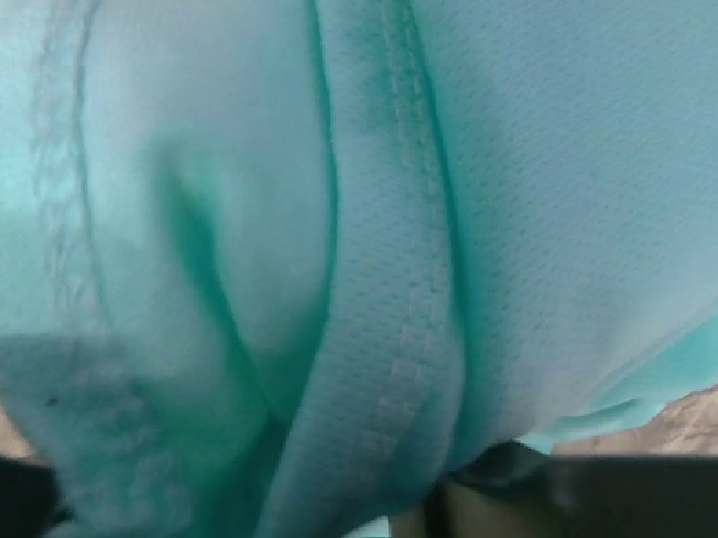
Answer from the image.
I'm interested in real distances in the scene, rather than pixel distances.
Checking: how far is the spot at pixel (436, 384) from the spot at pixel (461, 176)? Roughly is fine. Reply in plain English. Straight-line distance, the spot at pixel (436, 384) to the spot at pixel (461, 176): 29 mm.
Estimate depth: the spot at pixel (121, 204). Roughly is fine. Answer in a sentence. The distance between the lens and the spot at pixel (121, 204) is 72 mm.
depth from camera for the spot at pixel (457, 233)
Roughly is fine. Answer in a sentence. Measured from the camera, the spot at pixel (457, 233) is 75 mm away.
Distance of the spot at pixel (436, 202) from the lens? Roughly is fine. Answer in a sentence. The camera sees the spot at pixel (436, 202) at a depth of 74 mm.
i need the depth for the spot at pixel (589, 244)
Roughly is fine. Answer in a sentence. The distance between the camera and the spot at pixel (589, 244) comes out to 78 mm.
